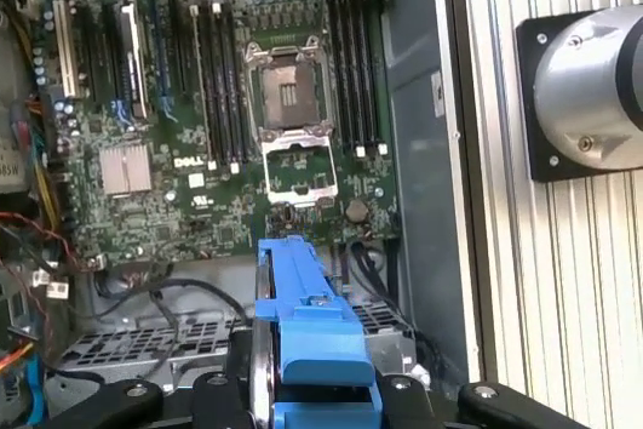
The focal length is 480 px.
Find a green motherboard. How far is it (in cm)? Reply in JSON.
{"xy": [211, 72], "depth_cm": 44.9}
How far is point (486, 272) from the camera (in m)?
0.31
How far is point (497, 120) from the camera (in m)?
0.49
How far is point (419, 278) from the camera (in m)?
0.43
